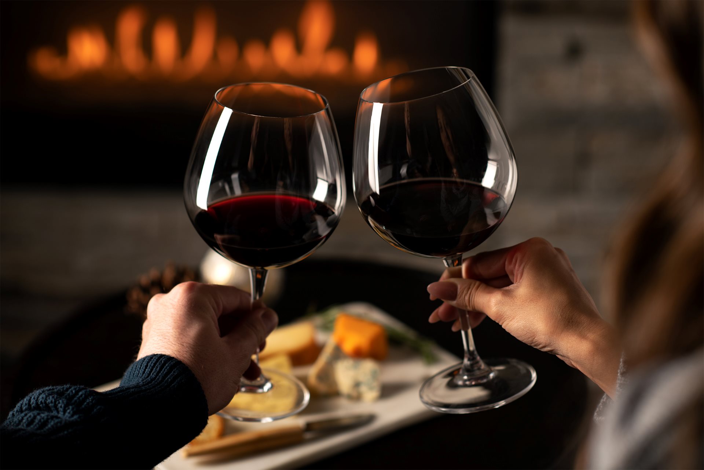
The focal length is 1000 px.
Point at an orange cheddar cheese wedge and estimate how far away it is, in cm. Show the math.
Pixel: (360, 337)
Edges: (335, 325), (388, 351)
Span in the image = sqrt((388 - 335)^2 + (351 - 325)^2) = 59 px
Physical span ≈ 5.5 cm
Depth = focal length * physical span / span in the image = 1000 * 5.5 / 59 = 93.2 cm
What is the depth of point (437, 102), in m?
0.71
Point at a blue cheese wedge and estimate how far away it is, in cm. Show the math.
Pixel: (325, 370)
Edges: (318, 394), (334, 341)
Span in the image = sqrt((334 - 318)^2 + (394 - 341)^2) = 55 px
Physical span ≈ 4.8 cm
Depth = focal length * physical span / span in the image = 1000 * 4.8 / 55 = 87.3 cm
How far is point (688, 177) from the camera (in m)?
0.56
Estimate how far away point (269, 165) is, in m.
0.74
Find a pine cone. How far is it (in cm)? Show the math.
Pixel: (156, 286)
Edges: (124, 308), (187, 266)
Span in the image = sqrt((187 - 124)^2 + (308 - 266)^2) = 76 px
Physical span ≈ 7.5 cm
Depth = focal length * physical span / span in the image = 1000 * 7.5 / 76 = 98.7 cm
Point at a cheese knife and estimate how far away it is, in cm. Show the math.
Pixel: (272, 437)
Edges: (184, 454), (374, 416)
Span in the image = sqrt((374 - 184)^2 + (454 - 416)^2) = 194 px
Physical span ≈ 15.4 cm
Depth = focal length * physical span / span in the image = 1000 * 15.4 / 194 = 79.4 cm
